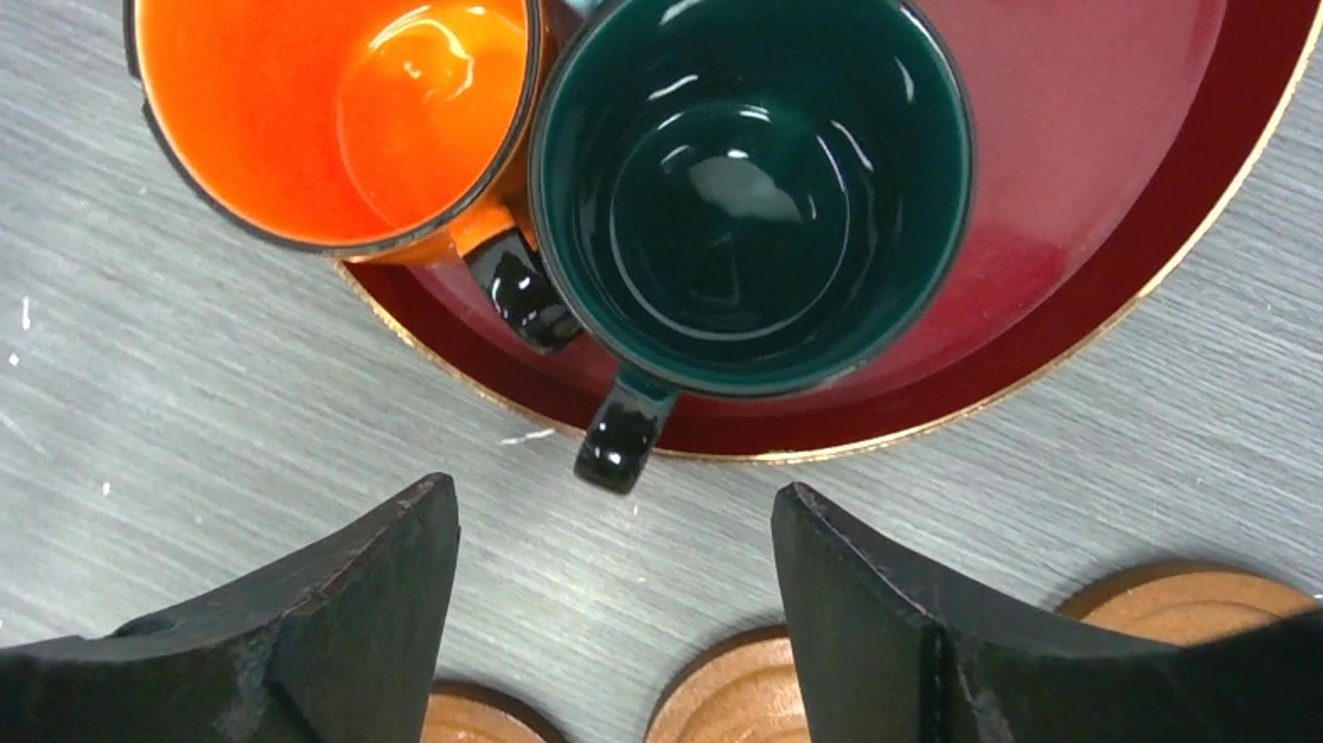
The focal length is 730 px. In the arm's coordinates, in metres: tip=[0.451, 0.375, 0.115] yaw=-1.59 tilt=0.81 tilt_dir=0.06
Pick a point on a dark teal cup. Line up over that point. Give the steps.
Dark teal cup: pixel (754, 157)
Where the gripper would land: (621, 483)
Gap right in the picture ≈ 0.031 m
Gap up in the picture ≈ 0.077 m
Picture right, in the arm's axes = (cos(yaw), sin(yaw)) = (cos(-1.59), sin(-1.59)) = (-0.019, -1.000)
Picture up, in the arm's axes = (-sin(yaw), cos(yaw)) = (1.000, -0.019)
Move = gap right × picture right + gap up × picture up = 0.031 × (-0.019, -1.000) + 0.077 × (1.000, -0.019) = (0.076, -0.032) m
New position = tip + move = (0.451, 0.375) + (0.076, -0.032) = (0.527, 0.343) m
Distance to move = √(0.076² + (-0.032)²) = 0.082 m
Lined up to begin with (within 0.02 m)? 0.082 ≥ 0.02, so no
